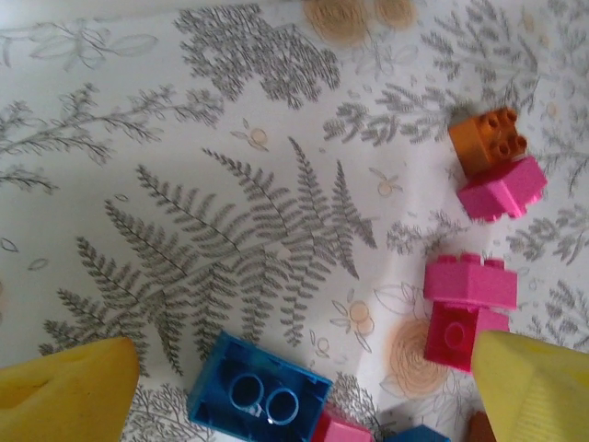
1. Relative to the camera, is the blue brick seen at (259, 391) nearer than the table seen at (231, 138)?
Yes
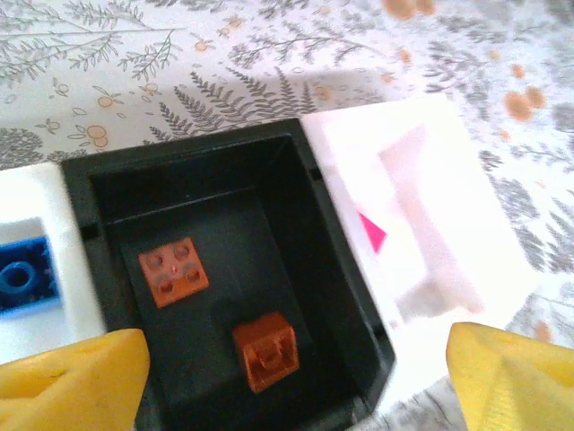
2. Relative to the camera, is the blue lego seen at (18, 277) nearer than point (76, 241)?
No
